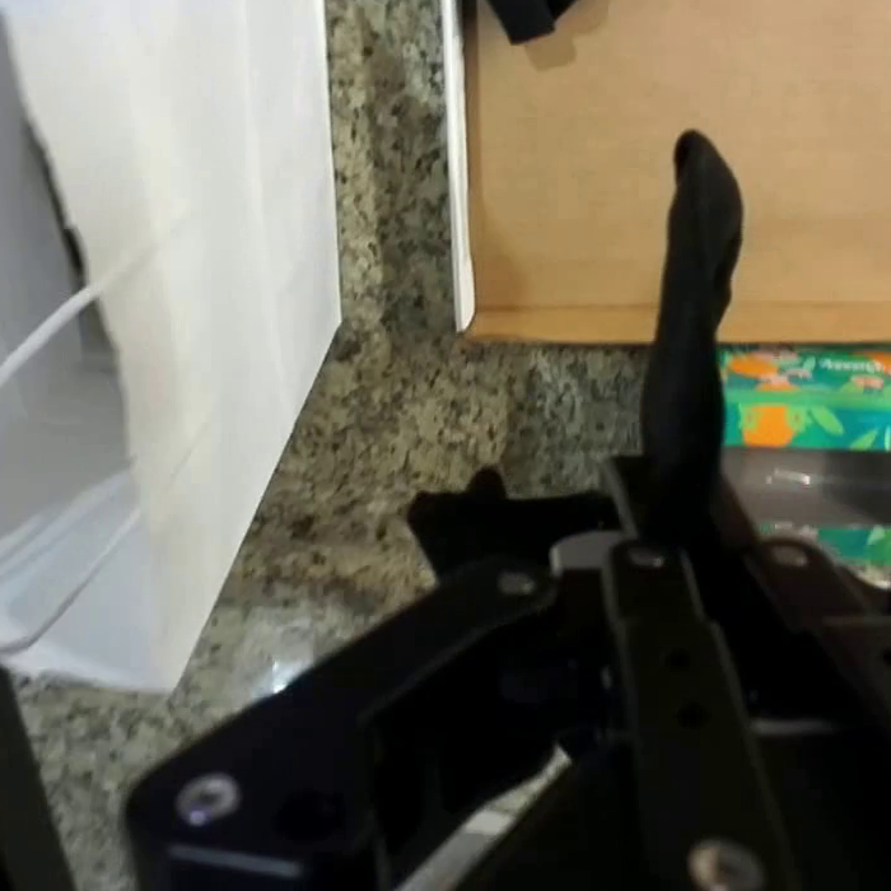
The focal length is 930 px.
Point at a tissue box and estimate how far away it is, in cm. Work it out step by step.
Position in the image: (883, 441)
Edges: (887, 349), (889, 565)
Span in pixels = sqrt((889 - 887)**2 + (565 - 349)**2) = 216 px
Physical span ~ 14.0 cm
Depth = focal length * physical span / span in pixels = 930 * 14.0 / 216 = 60.3 cm
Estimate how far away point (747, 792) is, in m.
0.077
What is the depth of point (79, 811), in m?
0.701
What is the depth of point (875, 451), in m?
0.569
